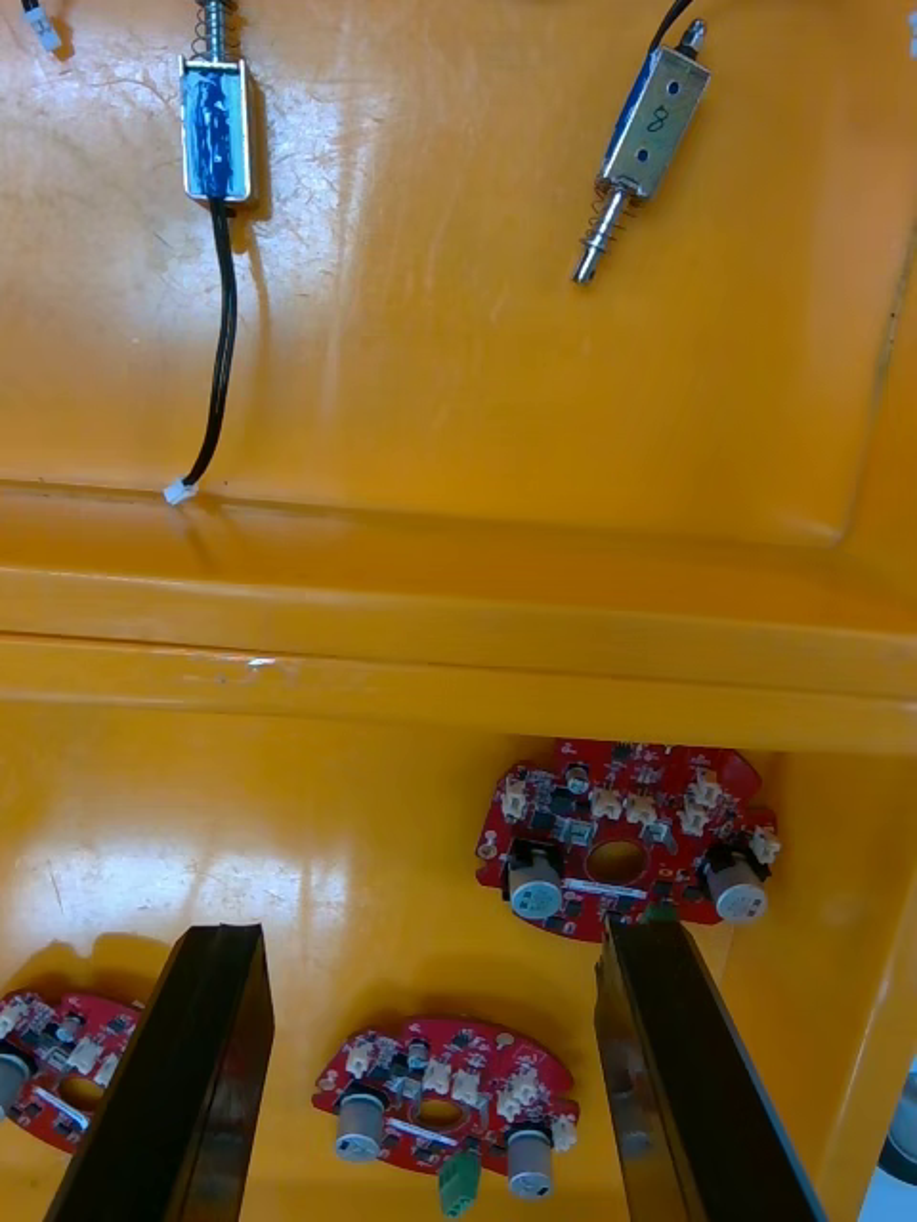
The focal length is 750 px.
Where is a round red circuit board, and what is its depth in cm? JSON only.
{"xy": [415, 1066], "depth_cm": 25.2}
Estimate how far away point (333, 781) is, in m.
0.24
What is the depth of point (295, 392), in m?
0.21
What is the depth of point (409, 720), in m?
0.16
